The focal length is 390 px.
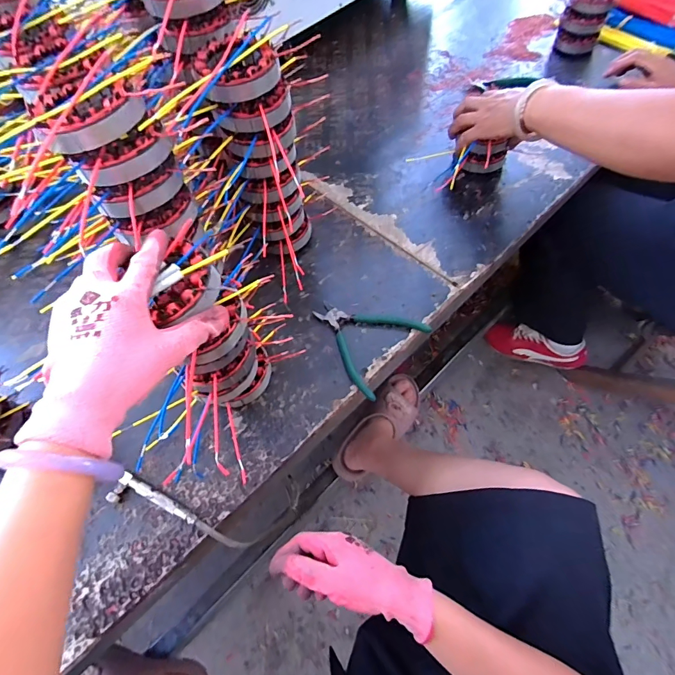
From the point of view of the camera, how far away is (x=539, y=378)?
108.5 centimetres

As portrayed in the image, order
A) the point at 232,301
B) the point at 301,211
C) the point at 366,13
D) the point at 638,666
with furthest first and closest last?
the point at 366,13
the point at 638,666
the point at 301,211
the point at 232,301

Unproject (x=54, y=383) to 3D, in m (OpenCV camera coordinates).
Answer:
(-0.185, 0.030, 0.257)

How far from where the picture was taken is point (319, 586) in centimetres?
37.7

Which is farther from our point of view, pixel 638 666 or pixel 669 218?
pixel 638 666

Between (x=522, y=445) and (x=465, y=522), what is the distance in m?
0.555

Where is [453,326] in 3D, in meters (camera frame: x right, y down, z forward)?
(0.336, -0.032, 1.138)

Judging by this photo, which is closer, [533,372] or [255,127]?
[255,127]

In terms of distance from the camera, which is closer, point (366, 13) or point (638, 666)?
point (638, 666)

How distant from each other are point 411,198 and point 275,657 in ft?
3.048

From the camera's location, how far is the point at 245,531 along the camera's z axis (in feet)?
2.941

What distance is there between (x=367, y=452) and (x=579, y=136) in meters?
0.586

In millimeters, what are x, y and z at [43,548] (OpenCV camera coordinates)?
(-169, 121, 226)

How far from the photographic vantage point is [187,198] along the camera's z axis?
397 millimetres

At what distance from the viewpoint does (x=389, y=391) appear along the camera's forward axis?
2.728 feet

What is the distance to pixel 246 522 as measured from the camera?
903mm

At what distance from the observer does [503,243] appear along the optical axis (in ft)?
1.923

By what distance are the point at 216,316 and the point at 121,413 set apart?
0.335ft

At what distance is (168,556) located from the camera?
15.91 inches

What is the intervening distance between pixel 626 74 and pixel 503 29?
29.3cm

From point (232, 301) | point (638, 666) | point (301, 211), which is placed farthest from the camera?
point (638, 666)

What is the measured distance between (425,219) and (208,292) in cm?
41.4

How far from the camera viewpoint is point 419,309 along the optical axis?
0.537m
